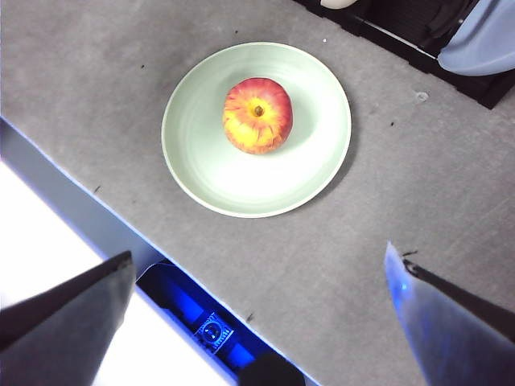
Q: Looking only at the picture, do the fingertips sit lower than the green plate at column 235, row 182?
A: yes
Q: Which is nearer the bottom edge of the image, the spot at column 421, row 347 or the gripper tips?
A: the spot at column 421, row 347
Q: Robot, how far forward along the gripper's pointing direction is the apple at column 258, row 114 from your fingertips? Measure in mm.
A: 233 mm
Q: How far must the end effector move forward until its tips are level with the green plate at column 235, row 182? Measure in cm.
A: 25.0 cm
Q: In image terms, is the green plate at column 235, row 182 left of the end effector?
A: yes
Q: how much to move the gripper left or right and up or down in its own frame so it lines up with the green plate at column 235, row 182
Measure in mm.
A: left: 30 mm, down: 59 mm
